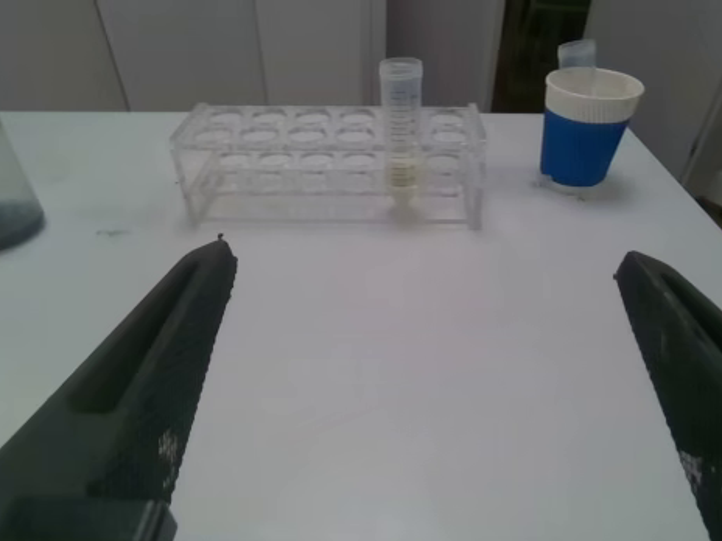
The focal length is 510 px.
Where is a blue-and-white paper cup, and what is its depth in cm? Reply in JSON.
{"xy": [602, 101], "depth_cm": 39.3}
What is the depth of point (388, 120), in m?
0.374
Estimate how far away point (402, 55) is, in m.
1.252
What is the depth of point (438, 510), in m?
0.237
